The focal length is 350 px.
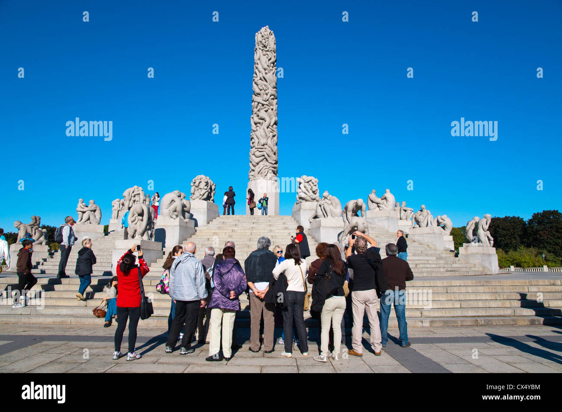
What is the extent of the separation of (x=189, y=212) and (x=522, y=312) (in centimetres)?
1414

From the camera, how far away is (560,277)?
11.3 meters

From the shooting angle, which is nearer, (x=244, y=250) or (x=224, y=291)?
(x=224, y=291)

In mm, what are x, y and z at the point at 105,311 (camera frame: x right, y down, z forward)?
(-3612, 2177, 7285)

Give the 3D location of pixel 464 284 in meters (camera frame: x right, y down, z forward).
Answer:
(4.51, 1.94, 8.73)

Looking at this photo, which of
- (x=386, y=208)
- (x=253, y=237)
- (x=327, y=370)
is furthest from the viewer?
(x=386, y=208)

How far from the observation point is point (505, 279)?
11.0 m

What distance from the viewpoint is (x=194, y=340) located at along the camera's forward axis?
19.6 ft

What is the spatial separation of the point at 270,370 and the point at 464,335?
3.85 m

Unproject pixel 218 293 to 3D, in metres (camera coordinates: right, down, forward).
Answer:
(-0.84, 1.18, 4.77)

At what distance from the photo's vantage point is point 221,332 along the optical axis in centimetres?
486

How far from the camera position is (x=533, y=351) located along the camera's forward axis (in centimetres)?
509

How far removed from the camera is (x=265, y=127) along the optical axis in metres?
26.8

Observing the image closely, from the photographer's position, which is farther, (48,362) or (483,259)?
(483,259)

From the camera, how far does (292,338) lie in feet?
16.1

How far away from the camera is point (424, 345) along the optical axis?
17.9 ft

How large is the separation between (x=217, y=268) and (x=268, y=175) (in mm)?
21616

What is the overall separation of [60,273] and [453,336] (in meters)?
9.27

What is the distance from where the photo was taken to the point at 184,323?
5.44 metres

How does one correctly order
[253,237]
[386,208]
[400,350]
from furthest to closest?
[386,208]
[253,237]
[400,350]

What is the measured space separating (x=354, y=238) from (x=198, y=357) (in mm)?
3143

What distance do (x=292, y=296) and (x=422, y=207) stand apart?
15.7 m

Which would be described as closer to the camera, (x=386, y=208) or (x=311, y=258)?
(x=311, y=258)
